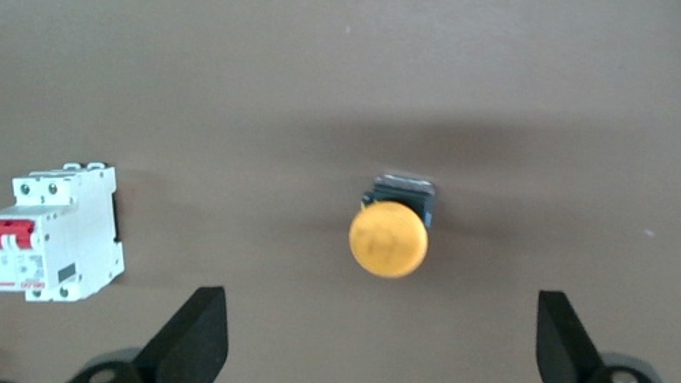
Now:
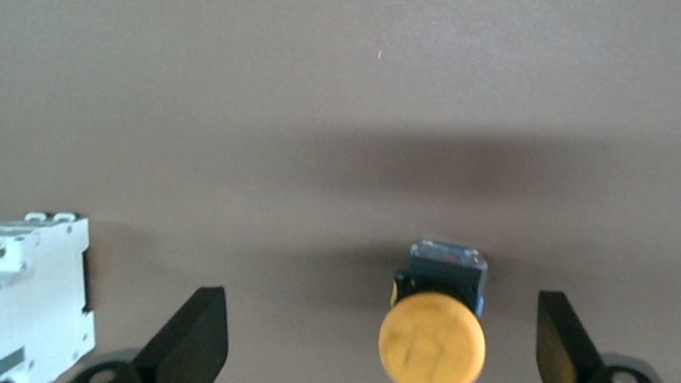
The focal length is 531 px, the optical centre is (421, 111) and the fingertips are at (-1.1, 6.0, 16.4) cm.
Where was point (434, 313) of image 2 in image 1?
[389, 215]
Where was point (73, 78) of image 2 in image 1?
[98, 52]
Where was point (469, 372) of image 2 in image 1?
[415, 256]
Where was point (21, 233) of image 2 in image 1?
[66, 175]
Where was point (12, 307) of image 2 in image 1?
[65, 231]
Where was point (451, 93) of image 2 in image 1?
[405, 59]
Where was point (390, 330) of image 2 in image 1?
[357, 228]
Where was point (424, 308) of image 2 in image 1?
[382, 211]
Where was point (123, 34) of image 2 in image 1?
[138, 16]
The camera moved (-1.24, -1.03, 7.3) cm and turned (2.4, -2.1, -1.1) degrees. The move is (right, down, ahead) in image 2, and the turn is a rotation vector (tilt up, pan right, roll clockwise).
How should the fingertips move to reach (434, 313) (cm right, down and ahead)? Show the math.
In image 1: (389, 215)
Lens distortion: small
With the camera's turn undone = (389, 215) rotated by (-2.4, 2.1, 1.1) degrees = (406, 238)
Disparity in y = 238 − 313 = -75 px
Pixels from centre = 238 − 111 = 127 px
Depth = (focal length × move down − pixels from centre × move ahead) / disparity = (531 × (-1.03) − 127 × 7.3) / (-75) = (-546.93 − 927.1) / (-75) = -1474.03 / (-75) = 19.7 cm
Right of the camera = (x − centre x) × depth / focal length = (434 − 421) × 19.7 / 531 = 0.5 cm
Down from the camera = (y − centre y) × depth / focal length = (313 − 111) × 19.7 / 531 = 7.5 cm
From the fingertips = (right, down, depth) − fingertips = (0.5, 7.5, 19.7) − (-1.1, 6.0, 16.4) = (1.6, 1.5, 3.3) cm
Between the fingers? no
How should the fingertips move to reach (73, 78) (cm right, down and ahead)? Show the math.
In image 1: (98, 52)
Lens distortion: small
With the camera's turn undone = (98, 52) rotated by (-2.4, 2.1, 1.1) degrees = (126, 70)
Disparity in x = 126 − 73 = 53 px
Pixels from centre = 126 − 421 = -295 px
Depth = (focal length × move right − pixels from centre × move ahead) / disparity = (531 × (-1.24) − (-295) × 7.3) / 53 = (-658.44 − (-2153.5)) / 53 = 1495.06 / 53 = 28.2 cm
Right of the camera ≈ -18.8 cm
Down from the camera ≈ -1.8 cm
From the fingertips = (right, down, depth) − fingertips = (-18.8, -1.8, 28.2) − (-1.1, 6.0, 16.4) = (-17.7, -7.8, 11.8) cm
Between the fingers? no
